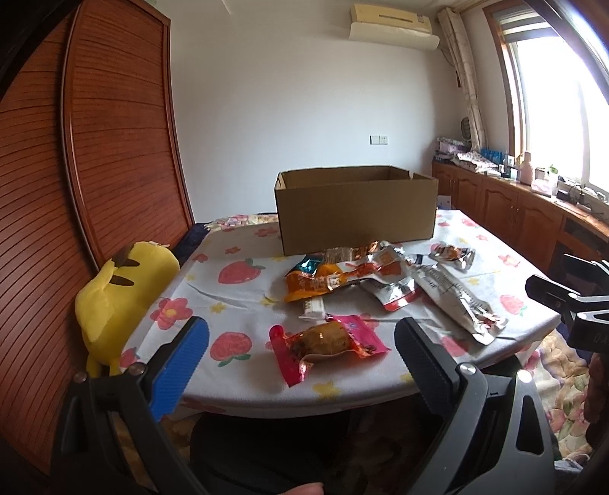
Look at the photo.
- Camera distance of point (456, 90)?
1. 247.1 centimetres
2. 381.7 centimetres
3. 160.0 centimetres
4. 589.6 centimetres
- 3.
- how much deeper in the frame is the plush toy seen at (118, 293) than point (404, 186)
1. 17.0 centimetres
2. 12.1 centimetres
3. 8.6 centimetres
4. 6.2 centimetres
- 3.
- Which is the closer of the two, point (315, 240) or point (333, 377)?
1. point (315, 240)
2. point (333, 377)
- 2.
- Point (377, 213): more than 70 centimetres from the lens or not?
1. Yes
2. No
- 2.
- How far away from the viewer does point (189, 123) sit?
1. 177.5 centimetres
2. 286.8 centimetres
- 1.
- Distance of point (417, 209) from the lens?
1. 78.9 centimetres
2. 40.0 centimetres
- 2.
